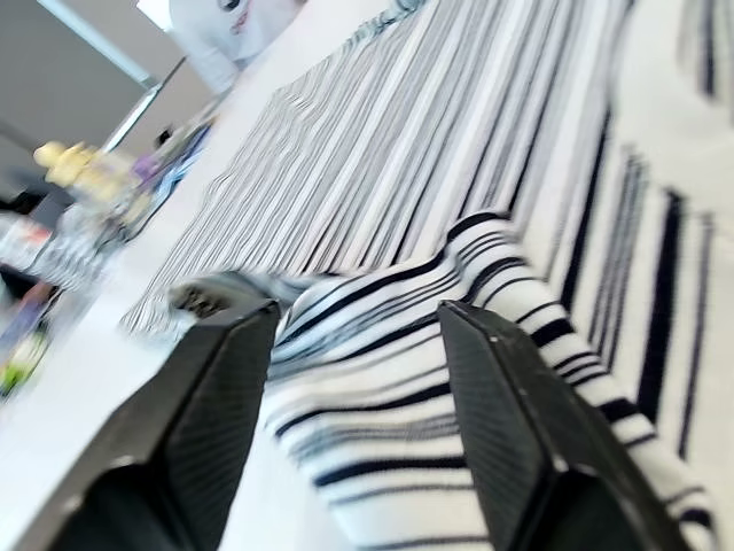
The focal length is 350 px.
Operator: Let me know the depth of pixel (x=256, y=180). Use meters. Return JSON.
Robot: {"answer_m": 0.368}
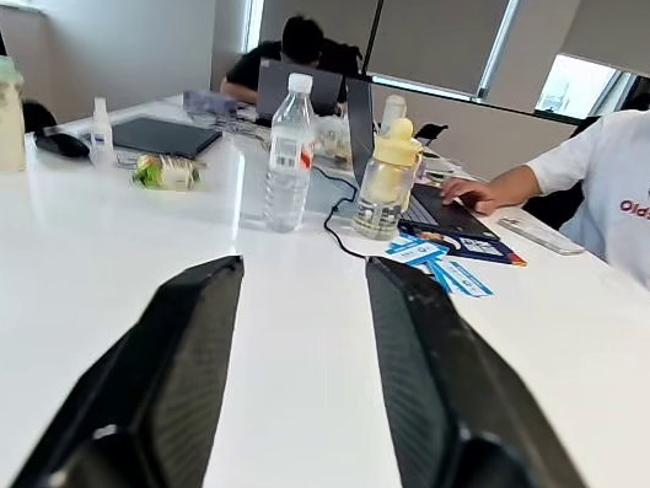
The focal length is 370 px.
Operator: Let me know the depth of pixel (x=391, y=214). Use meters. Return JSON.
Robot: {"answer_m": 0.660}
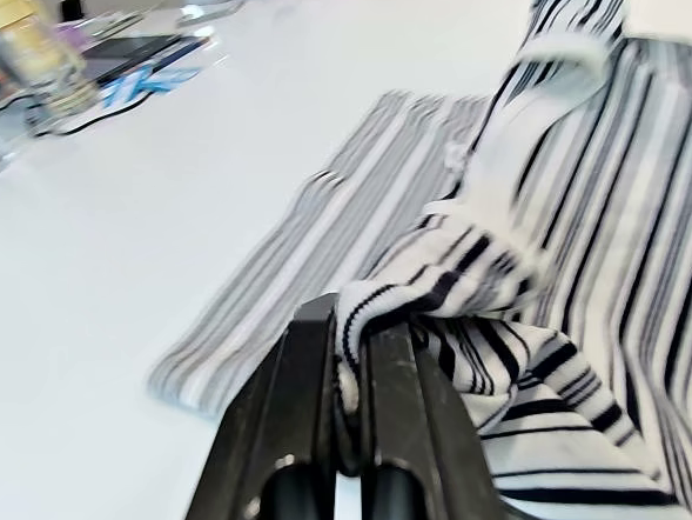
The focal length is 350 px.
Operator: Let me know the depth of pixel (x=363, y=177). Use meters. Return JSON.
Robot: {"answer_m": 0.308}
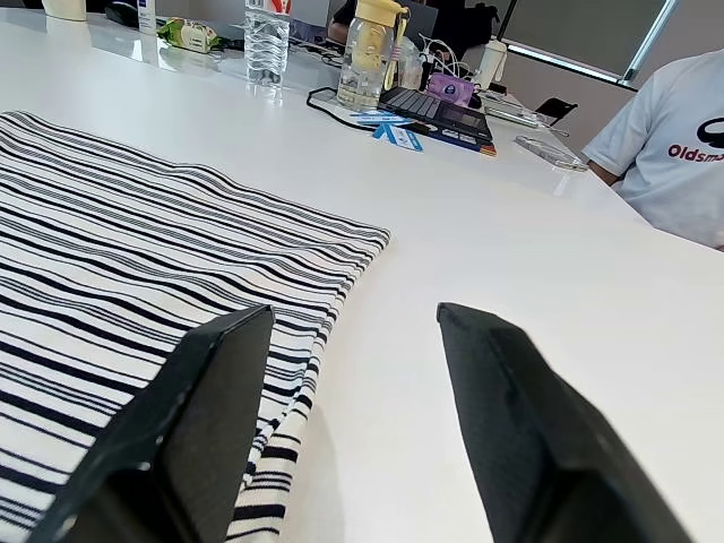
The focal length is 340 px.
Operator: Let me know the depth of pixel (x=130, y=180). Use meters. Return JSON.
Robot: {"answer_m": 0.257}
